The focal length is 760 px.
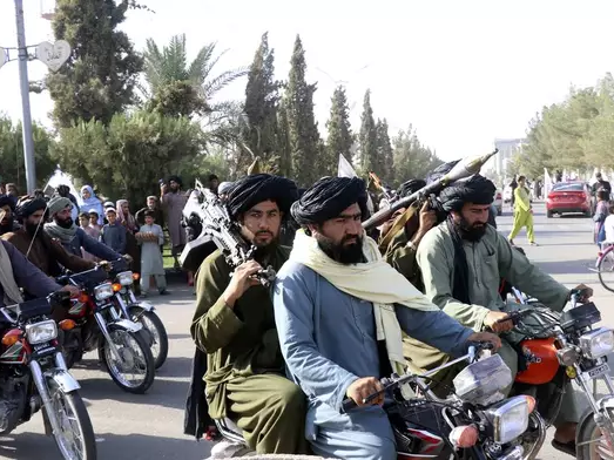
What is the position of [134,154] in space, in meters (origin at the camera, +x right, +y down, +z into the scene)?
(-3.56, -1.56, 15.75)

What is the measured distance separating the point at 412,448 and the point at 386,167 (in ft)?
189

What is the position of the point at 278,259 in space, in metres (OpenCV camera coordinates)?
(-0.14, 0.15, 3.78)

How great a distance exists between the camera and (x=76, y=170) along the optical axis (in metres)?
16.4

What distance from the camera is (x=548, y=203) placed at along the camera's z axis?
101 ft

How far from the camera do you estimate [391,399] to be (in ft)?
10.1

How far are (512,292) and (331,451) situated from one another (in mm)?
2781

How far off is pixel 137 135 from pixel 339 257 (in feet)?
43.1

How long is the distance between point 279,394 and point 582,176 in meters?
77.6

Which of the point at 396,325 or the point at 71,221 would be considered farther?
the point at 71,221

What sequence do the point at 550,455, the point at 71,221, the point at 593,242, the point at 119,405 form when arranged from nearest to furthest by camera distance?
the point at 550,455, the point at 119,405, the point at 71,221, the point at 593,242

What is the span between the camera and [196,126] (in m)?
17.0

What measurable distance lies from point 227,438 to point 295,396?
588 millimetres

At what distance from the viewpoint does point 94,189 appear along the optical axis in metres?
16.2

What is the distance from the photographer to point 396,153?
74.6 m

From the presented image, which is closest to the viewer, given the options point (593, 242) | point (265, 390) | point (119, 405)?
point (265, 390)

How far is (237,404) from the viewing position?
3.38 metres

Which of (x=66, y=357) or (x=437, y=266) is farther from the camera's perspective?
(x=66, y=357)

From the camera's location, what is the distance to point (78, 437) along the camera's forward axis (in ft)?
15.9

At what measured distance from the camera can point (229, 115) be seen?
91.2 ft

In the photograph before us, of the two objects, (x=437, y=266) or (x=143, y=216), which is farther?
(x=143, y=216)

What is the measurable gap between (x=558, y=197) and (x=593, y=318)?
28003mm

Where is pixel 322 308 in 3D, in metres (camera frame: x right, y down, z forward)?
(0.06, 0.33, 3.20)
